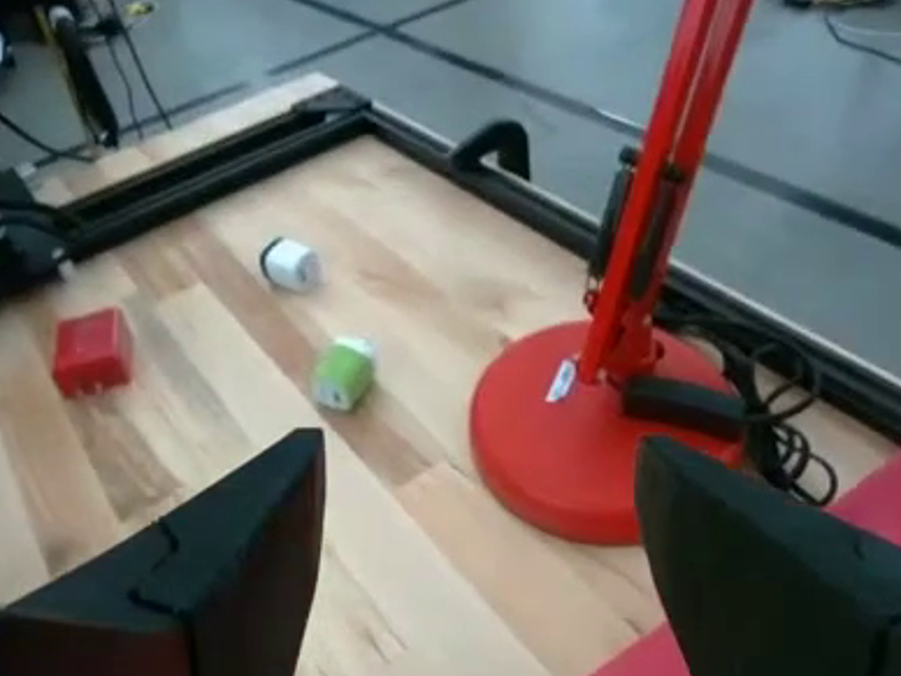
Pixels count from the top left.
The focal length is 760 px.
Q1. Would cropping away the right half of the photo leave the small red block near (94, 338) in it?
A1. yes

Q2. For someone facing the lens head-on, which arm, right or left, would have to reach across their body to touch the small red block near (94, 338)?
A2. left

